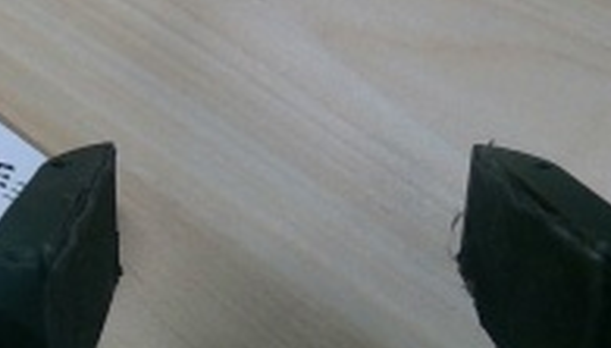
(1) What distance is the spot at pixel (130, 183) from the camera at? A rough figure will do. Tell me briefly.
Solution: 0.14 m from the camera.
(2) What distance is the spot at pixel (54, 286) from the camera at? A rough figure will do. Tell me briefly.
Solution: 0.07 m from the camera.
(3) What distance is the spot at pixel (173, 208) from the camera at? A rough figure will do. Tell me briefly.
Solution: 0.14 m from the camera.
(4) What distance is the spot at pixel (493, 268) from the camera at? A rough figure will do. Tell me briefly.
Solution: 0.09 m from the camera.
